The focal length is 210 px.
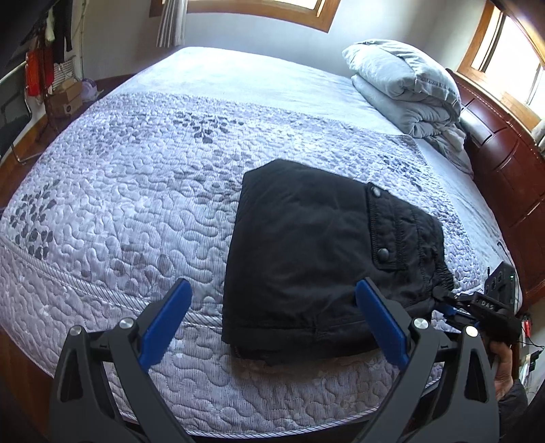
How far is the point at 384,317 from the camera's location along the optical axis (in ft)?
0.273

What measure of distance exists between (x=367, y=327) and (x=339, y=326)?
33mm

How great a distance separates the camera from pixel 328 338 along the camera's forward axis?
16.9 centimetres

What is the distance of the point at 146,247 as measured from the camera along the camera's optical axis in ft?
0.783

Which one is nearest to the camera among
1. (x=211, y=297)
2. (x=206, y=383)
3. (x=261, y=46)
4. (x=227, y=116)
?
(x=206, y=383)

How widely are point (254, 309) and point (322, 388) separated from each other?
0.147m

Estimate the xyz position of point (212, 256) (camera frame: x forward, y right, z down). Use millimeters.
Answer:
(259, -79, 41)

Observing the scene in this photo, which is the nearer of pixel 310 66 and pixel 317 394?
pixel 317 394

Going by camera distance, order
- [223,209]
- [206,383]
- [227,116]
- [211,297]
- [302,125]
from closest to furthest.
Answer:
[206,383] < [211,297] < [223,209] < [227,116] < [302,125]

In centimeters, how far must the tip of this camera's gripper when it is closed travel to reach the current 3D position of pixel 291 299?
6.3

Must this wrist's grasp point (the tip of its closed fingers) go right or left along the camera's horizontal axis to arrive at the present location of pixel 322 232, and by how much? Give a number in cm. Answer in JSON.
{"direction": "right", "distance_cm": 5.1}

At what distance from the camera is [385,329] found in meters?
0.081

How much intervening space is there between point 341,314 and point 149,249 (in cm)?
24.0

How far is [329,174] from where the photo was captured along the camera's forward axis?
0.857 feet

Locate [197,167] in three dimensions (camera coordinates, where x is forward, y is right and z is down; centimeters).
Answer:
(34.7, -13.5, -10.0)

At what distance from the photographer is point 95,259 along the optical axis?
8.06 inches

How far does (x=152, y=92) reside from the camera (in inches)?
20.63

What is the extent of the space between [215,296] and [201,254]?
5.8cm

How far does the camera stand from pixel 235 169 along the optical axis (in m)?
0.371

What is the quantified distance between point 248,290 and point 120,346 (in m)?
0.141

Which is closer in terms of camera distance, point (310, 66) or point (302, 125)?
point (302, 125)

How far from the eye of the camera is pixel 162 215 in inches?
10.74

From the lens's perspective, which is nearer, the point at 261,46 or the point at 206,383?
the point at 206,383

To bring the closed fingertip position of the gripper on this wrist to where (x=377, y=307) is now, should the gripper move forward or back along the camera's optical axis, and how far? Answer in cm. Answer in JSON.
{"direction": "back", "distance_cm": 4.0}

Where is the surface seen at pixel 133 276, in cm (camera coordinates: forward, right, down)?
(21.4, -17.7, 6.6)

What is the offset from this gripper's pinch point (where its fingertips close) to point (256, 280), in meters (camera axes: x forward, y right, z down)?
(0.061, -0.016, 0.018)

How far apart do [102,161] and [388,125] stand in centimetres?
106.5
